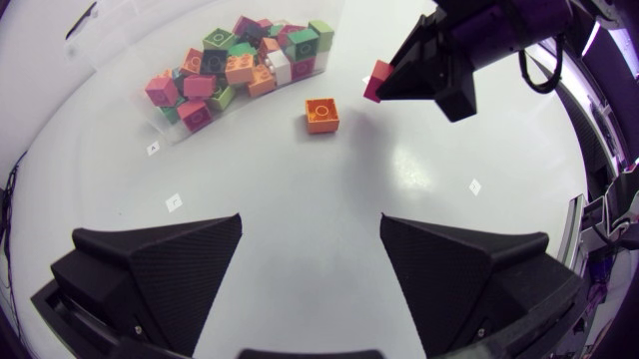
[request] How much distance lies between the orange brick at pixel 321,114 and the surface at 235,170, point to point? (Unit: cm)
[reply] 10.9 centimeters
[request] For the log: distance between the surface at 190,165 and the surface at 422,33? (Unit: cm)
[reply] 27.2 centimeters
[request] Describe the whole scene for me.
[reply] A wrist camera looks down on a white work surface, with two black gripper fingers at the bottom of the view. Near the top is a see-through container of colourful toy bricks, with an orange brick lying outside it. At the upper right, another black robot gripper is holding a reddish brick.
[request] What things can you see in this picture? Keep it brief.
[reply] Toy bricks, a clear bin, black grippers, a white table
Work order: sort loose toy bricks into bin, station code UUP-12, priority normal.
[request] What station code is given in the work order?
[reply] UUP-12
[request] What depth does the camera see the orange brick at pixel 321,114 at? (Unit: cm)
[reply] 23.9 centimeters
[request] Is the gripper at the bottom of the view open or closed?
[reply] Open
